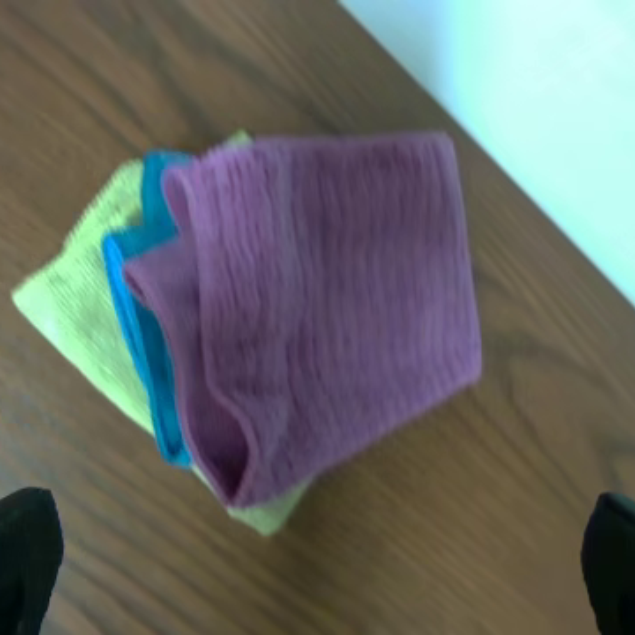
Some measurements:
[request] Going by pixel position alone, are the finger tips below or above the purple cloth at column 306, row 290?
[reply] Below.
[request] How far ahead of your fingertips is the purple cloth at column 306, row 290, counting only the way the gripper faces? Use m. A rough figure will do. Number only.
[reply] 0.13
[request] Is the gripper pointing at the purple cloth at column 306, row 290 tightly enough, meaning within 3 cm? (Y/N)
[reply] Y.
